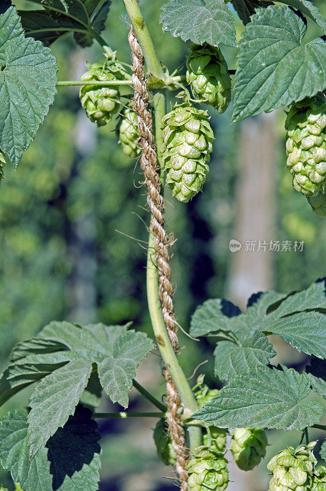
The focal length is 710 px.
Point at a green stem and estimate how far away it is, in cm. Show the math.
Pixel: (167, 344)
Opposite edges: (150, 234), (196, 445)
Apparent size = sqrt((196 - 150)**2 + (445 - 234)**2) = 216 px
Physical size ~ 10.2 cm
Depth = focal length * physical size / apparent size = 710 * 10.2 / 216 = 33.5 cm
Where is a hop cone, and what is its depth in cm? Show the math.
Pixel: (186, 150)
Opposite edges: (185, 202), (187, 102)
Apparent size = sqrt((187 - 185)**2 + (202 - 102)**2) = 100 px
Physical size ~ 4.2 cm
Depth = focal length * physical size / apparent size = 710 * 4.2 / 100 = 29.8 cm
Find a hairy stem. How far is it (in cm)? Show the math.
Pixel: (128, 415)
Opposite edges: (93, 415), (163, 415)
Apparent size = 163 - 93 = 70 px
Physical size ~ 3.4 cm
Depth = focal length * physical size / apparent size = 710 * 3.4 / 70 = 34.5 cm
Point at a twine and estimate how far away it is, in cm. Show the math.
Pixel: (161, 243)
Opposite edges: (132, 30), (183, 490)
Apparent size = sqrt((183 - 132)**2 + (490 - 30)**2) = 463 px
Physical size ~ 21.3 cm
Depth = focal length * physical size / apparent size = 710 * 21.3 / 463 = 32.7 cm
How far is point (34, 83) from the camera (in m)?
0.309
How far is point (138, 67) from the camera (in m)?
0.316
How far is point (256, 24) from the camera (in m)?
0.296
